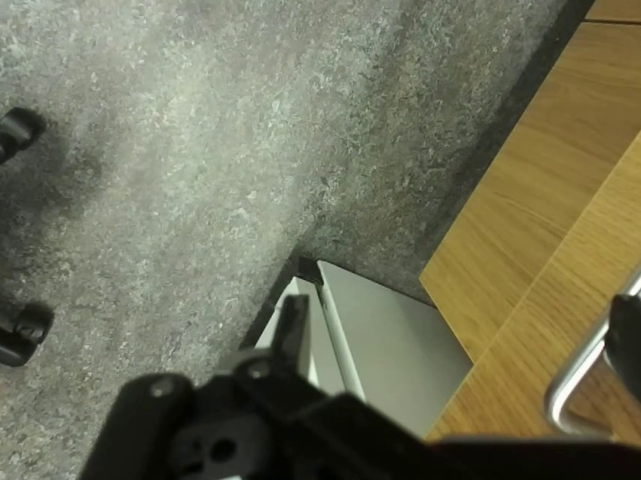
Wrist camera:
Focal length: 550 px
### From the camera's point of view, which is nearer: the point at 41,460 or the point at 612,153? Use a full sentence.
When the point at 41,460 and the point at 612,153 are compared by distance to the camera, the closer is the point at 612,153.

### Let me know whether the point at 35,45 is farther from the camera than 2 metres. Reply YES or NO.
NO

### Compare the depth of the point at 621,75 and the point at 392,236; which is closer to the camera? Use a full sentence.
Between the point at 621,75 and the point at 392,236, the one closer to the camera is the point at 621,75.

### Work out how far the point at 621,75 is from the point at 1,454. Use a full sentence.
The real-world distance between the point at 621,75 and the point at 1,454 is approximately 1.173 metres.

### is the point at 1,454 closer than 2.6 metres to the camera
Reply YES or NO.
YES

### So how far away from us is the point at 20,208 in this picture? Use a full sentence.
From the look of it, the point at 20,208 is 0.882 metres from the camera.

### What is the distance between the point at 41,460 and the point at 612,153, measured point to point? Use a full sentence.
The Euclidean distance from the point at 41,460 to the point at 612,153 measures 1.080 metres.

